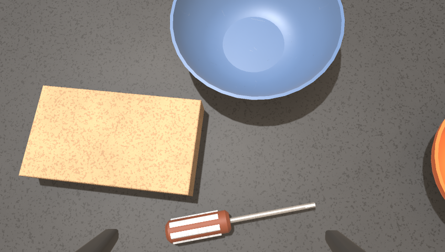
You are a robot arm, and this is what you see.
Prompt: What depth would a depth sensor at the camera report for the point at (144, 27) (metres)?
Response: Approx. 0.374 m.

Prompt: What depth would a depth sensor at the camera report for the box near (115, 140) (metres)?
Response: Approx. 0.307 m.

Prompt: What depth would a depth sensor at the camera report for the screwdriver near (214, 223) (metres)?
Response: Approx. 0.293 m.

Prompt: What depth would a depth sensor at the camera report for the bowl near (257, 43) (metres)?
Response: Approx. 0.358 m.

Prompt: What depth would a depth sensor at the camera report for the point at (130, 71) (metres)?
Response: Approx. 0.360 m.

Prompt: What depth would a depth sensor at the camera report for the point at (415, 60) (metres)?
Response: Approx. 0.348 m.

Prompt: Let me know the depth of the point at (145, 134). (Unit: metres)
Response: Approx. 0.307 m.

